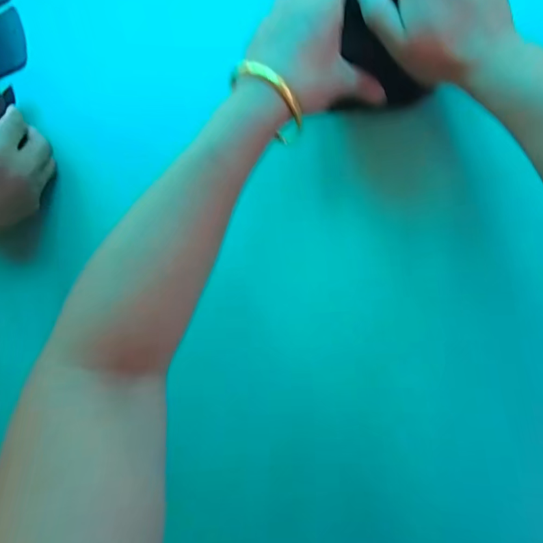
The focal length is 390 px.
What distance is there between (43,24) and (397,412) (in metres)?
0.605

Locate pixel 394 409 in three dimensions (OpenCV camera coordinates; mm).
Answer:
(116, 128, 370)

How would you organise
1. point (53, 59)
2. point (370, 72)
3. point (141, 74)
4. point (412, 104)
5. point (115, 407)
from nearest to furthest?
point (115, 407) < point (370, 72) < point (412, 104) < point (53, 59) < point (141, 74)

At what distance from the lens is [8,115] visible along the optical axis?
0.414m

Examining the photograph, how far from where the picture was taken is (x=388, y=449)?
1.195 feet

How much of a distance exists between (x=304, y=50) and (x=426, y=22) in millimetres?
89

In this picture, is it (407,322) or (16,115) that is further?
(16,115)

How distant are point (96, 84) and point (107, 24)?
8.8cm

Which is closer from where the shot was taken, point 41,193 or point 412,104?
point 412,104

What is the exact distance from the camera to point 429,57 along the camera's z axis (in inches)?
10.49

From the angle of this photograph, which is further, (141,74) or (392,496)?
(141,74)

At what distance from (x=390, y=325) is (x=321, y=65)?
240mm

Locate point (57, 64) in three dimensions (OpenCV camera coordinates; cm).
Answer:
(-27.7, -27.2, 50.7)

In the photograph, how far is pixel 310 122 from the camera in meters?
0.373

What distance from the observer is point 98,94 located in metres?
0.546

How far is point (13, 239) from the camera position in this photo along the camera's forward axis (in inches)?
17.26

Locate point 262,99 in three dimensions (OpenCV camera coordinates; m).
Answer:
(-0.005, -0.126, 0.277)

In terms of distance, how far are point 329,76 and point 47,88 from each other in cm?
40.2

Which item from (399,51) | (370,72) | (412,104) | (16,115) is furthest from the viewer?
(16,115)

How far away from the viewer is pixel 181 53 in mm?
605

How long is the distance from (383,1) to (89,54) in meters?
0.437

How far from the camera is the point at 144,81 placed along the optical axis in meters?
0.589

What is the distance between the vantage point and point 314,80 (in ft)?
0.852
